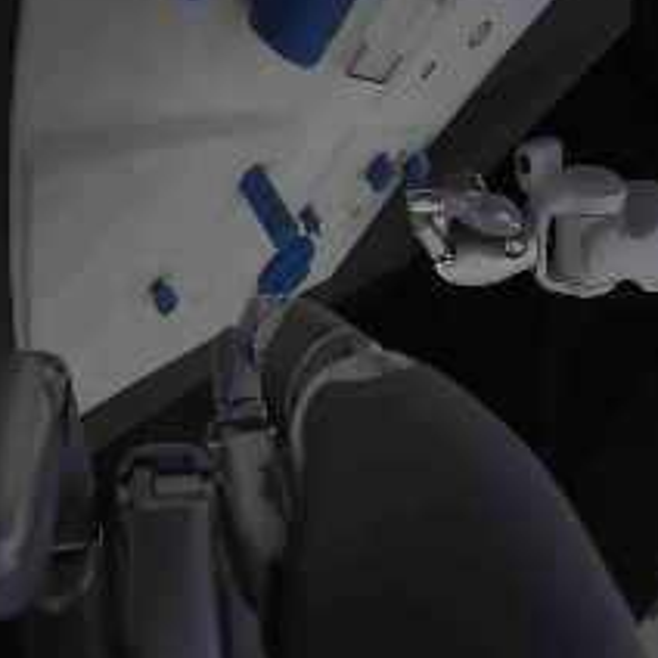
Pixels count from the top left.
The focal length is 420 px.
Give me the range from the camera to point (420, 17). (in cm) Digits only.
20

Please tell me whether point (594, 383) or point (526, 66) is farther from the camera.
point (594, 383)

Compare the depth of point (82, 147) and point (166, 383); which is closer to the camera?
point (82, 147)

